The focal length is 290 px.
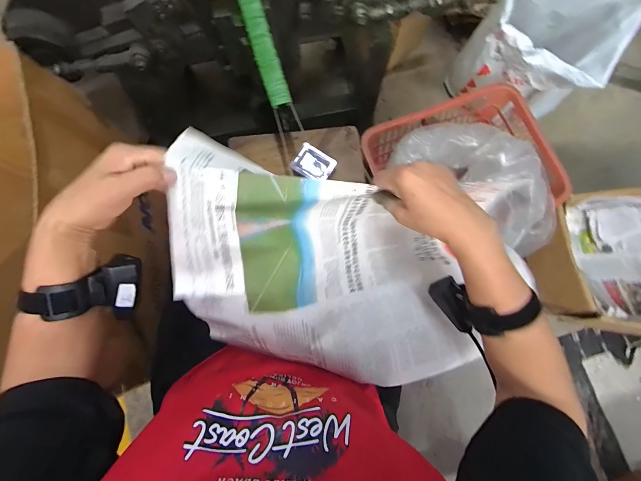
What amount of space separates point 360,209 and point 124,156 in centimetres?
27.3

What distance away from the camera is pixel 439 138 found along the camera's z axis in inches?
31.99

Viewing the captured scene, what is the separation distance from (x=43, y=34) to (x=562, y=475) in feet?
3.54

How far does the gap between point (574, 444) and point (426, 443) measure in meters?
0.95

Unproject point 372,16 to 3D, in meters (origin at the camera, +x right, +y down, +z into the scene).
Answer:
(0.118, -0.511, 0.668)

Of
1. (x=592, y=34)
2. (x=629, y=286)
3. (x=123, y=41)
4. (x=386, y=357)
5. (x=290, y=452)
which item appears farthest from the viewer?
(x=629, y=286)

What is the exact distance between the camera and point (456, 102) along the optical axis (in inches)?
34.08

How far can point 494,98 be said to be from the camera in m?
0.92

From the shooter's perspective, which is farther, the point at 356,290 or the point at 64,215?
the point at 356,290

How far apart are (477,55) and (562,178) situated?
1.582 feet

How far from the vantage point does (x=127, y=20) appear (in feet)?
2.02

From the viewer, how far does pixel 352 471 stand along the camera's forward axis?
9.87 inches

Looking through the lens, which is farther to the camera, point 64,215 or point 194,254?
point 194,254

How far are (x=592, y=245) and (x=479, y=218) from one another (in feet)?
3.55

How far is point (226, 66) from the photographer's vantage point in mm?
789

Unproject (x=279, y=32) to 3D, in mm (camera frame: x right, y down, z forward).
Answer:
(-103, -527, 744)

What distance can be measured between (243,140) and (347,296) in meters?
0.51

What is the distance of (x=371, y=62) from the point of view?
0.86m

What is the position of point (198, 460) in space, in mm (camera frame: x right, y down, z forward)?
(-103, 186, 248)

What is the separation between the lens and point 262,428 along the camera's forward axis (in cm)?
28.3

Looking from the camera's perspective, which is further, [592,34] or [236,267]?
[592,34]

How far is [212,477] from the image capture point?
24.0 centimetres

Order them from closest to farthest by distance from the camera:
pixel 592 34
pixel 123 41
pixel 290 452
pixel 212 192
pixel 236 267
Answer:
pixel 290 452
pixel 212 192
pixel 236 267
pixel 123 41
pixel 592 34
